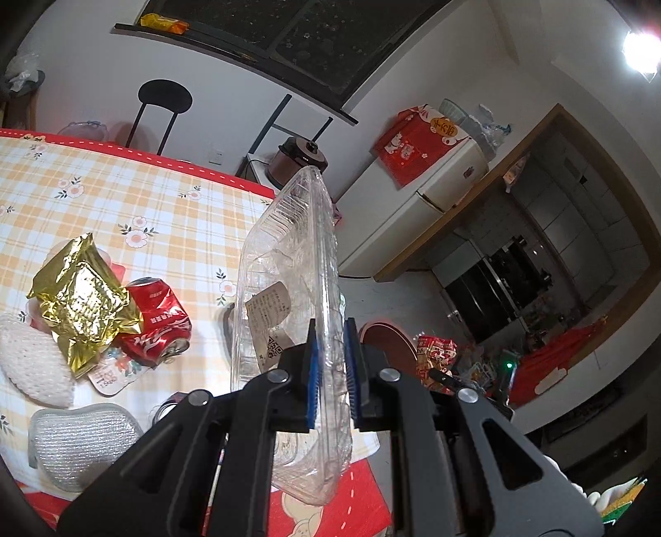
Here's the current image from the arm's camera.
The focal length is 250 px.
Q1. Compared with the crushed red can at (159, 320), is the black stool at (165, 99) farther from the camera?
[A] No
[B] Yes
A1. [B]

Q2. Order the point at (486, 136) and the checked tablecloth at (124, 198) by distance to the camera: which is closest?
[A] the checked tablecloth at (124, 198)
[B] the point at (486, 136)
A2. [A]

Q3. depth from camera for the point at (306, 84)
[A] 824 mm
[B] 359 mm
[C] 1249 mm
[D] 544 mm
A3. [C]

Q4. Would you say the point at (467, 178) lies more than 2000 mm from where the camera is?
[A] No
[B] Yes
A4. [A]

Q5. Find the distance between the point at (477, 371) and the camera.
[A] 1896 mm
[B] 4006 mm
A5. [A]

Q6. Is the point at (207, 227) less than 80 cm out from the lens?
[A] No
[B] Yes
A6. [B]

